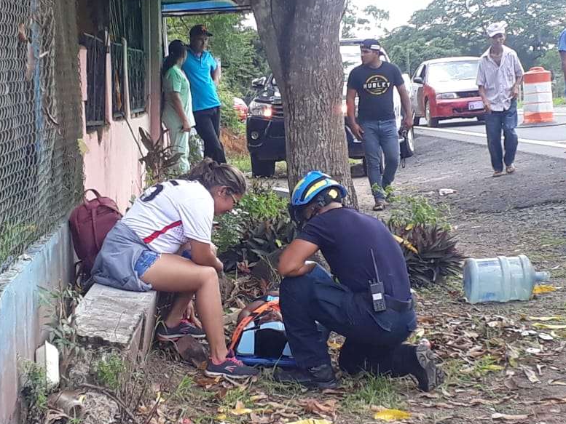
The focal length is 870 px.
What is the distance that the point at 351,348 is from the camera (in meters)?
4.88

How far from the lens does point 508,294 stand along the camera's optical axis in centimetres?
621

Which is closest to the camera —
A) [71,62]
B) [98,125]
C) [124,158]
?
[71,62]

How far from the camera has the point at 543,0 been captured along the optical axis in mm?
54092

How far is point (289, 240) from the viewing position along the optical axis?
6.91m

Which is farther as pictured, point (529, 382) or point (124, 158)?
point (124, 158)

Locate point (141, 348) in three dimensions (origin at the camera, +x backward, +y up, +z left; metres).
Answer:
(-4.47, -0.71, 0.73)

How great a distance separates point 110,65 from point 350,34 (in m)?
43.9

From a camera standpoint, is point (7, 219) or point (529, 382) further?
point (529, 382)

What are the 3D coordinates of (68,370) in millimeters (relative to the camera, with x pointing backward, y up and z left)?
(-3887, -713, 962)

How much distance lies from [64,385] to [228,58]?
20.4m

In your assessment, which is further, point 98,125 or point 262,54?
point 262,54

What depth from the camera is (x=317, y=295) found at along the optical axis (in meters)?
4.63

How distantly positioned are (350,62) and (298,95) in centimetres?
784

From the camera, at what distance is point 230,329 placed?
5618 millimetres

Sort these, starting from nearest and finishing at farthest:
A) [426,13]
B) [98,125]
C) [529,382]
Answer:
1. [529,382]
2. [98,125]
3. [426,13]

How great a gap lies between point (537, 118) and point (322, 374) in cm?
1614

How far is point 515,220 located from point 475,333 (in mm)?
3461

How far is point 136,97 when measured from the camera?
10723mm

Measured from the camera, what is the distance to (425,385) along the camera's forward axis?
14.9ft

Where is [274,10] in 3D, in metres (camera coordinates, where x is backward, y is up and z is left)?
(-6.63, 1.55, 0.07)

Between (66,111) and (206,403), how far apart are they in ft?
7.24

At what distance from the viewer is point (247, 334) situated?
16.8ft
